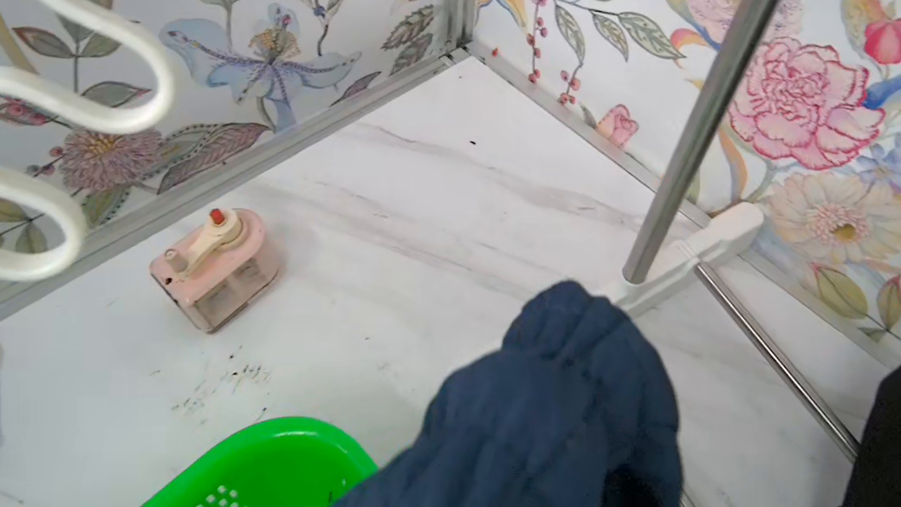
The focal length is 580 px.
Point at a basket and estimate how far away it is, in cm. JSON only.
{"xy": [273, 475], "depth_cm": 38.2}
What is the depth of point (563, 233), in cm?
63.0
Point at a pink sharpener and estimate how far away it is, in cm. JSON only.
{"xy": [221, 265], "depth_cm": 47.3}
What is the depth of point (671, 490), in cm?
9.3
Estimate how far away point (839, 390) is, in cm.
56.6
